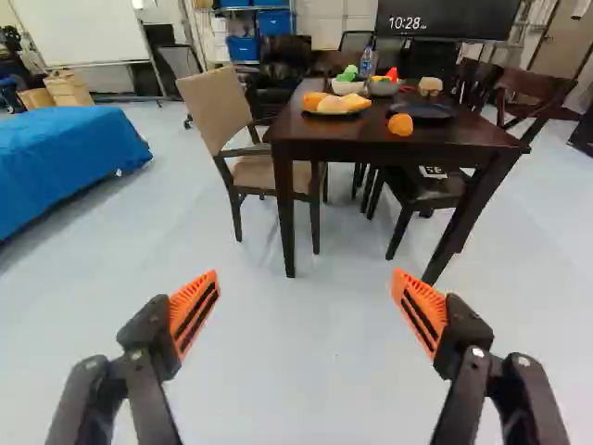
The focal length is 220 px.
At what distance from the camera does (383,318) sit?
993 mm

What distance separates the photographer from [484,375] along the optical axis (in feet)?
0.31

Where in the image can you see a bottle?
(365, 63)

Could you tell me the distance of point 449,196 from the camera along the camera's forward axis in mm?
1016

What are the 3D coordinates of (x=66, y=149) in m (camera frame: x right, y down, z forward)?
(-1.650, -0.569, 1.464)

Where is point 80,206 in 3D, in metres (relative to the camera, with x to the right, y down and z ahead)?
(-1.731, -0.200, 1.652)

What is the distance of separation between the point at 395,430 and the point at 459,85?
5.790ft

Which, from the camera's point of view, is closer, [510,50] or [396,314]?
[396,314]

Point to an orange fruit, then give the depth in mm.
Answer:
(400, 123), 665 mm

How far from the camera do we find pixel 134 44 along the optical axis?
3494 mm

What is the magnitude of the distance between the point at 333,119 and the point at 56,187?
1.96 meters

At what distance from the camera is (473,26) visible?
9.420 feet

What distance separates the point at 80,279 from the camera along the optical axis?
3.801 feet

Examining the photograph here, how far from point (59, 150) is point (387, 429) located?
7.841 feet

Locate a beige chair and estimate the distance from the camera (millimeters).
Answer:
(215,109), 907 millimeters

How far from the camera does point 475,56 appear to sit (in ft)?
12.38

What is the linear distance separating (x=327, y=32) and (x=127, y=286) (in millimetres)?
4377

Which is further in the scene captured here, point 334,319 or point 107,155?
point 107,155

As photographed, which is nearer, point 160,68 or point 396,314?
point 396,314

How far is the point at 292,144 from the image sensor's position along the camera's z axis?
26.05 inches

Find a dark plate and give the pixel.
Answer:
[422, 112]
